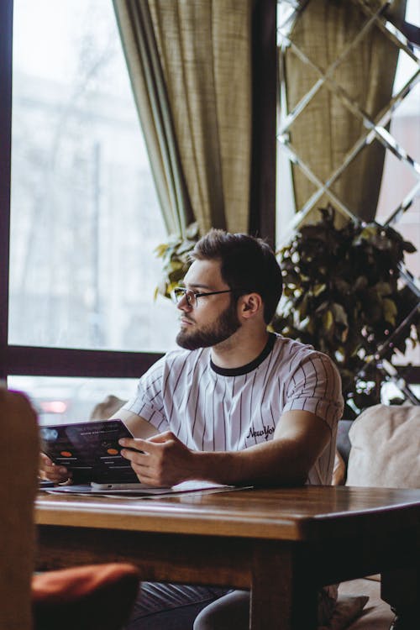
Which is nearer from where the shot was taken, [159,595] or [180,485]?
[180,485]

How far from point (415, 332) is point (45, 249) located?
218 cm

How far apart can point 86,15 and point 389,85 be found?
2005mm

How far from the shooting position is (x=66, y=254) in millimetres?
3768

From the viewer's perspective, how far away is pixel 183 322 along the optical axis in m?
2.46

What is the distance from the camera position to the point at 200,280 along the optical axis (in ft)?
8.18

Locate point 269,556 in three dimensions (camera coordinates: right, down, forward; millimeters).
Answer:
(85, 346, 1206)

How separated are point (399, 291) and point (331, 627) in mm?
2473

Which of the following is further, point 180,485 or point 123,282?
point 123,282

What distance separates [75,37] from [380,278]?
1.84 meters

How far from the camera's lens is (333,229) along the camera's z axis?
4.14 meters

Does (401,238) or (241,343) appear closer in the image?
(241,343)

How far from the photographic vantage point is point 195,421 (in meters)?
2.31

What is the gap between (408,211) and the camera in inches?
201

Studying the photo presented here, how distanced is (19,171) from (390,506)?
101 inches

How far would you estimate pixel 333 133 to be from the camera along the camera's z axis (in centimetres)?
491

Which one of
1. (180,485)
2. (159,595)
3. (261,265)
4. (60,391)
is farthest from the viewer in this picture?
(60,391)

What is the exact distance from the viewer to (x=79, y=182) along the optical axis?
3.84 m

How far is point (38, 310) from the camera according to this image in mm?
3613

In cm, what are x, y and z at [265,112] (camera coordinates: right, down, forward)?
(30, -110, 457)

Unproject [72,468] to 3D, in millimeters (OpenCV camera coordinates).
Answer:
(-302, 337, 1852)

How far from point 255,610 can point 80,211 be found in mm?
2854

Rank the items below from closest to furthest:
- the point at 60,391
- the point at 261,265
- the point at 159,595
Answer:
the point at 159,595
the point at 261,265
the point at 60,391
